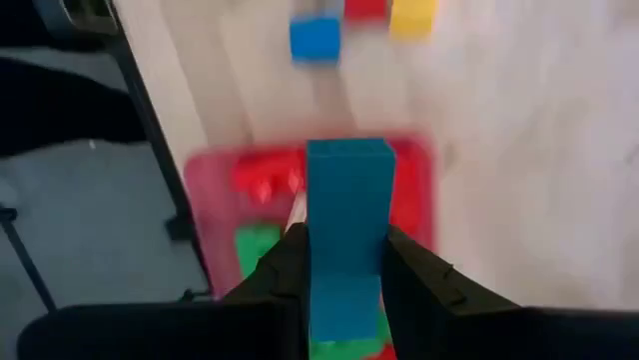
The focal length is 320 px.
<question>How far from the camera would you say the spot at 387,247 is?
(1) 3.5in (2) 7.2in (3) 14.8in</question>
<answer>1</answer>
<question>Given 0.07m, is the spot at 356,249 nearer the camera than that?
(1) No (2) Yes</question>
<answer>1</answer>
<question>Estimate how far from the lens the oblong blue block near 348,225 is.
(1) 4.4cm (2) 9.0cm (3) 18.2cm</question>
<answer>2</answer>
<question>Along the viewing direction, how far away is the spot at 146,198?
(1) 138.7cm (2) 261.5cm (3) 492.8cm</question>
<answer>1</answer>
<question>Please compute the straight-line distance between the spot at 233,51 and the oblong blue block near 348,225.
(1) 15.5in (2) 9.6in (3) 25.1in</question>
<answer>2</answer>
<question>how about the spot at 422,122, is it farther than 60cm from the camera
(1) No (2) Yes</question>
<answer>1</answer>
